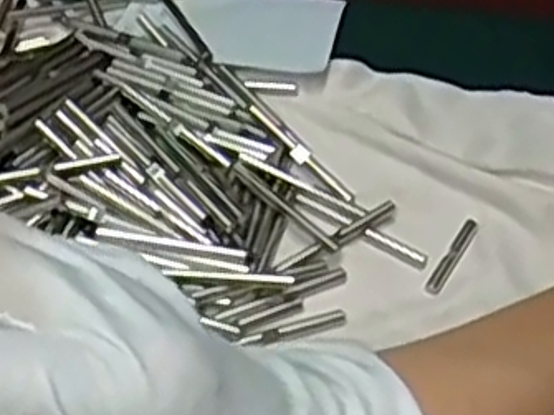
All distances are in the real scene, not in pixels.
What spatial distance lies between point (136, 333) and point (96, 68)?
22.4cm

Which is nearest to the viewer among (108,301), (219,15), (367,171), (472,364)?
(108,301)

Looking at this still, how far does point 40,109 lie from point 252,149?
8.2 cm

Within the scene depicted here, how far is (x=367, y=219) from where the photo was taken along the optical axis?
382 millimetres

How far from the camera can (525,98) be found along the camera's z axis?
0.428 m

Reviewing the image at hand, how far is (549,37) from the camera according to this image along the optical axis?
481mm

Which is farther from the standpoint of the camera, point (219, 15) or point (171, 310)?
point (219, 15)

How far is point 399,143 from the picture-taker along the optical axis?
1.338ft

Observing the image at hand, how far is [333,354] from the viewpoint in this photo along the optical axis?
27.3 cm

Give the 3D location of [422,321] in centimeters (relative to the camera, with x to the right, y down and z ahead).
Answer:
(5.0, 3.9, 36.1)

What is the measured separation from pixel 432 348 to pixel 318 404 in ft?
0.167

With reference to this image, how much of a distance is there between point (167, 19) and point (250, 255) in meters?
0.128

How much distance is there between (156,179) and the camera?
38.0 cm

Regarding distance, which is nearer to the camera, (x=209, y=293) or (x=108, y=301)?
(x=108, y=301)

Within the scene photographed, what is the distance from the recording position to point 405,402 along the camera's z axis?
0.259m

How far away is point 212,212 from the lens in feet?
1.237

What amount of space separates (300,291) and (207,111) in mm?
85

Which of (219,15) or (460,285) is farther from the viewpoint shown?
(219,15)

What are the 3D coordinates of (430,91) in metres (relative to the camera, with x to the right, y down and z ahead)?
(0.063, -0.048, 0.428)

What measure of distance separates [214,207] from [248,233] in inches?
0.62

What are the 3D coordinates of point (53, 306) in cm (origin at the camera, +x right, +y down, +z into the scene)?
(-4.5, 2.0, 21.0)

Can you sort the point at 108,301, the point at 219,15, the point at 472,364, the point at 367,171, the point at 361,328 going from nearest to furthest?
the point at 108,301 → the point at 472,364 → the point at 361,328 → the point at 367,171 → the point at 219,15

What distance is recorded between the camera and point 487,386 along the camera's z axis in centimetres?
26.8
